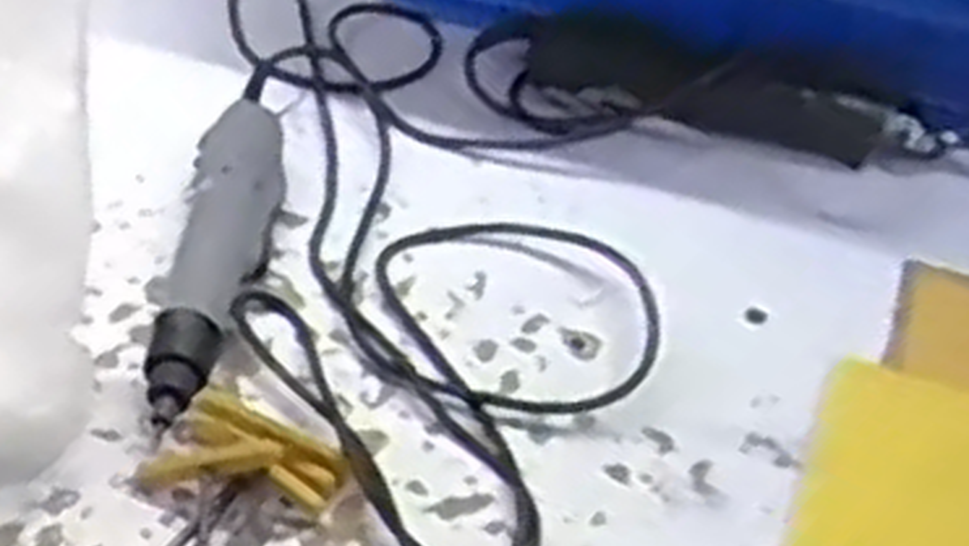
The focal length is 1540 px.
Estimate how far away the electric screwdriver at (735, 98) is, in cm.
81.4
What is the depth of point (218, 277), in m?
0.709
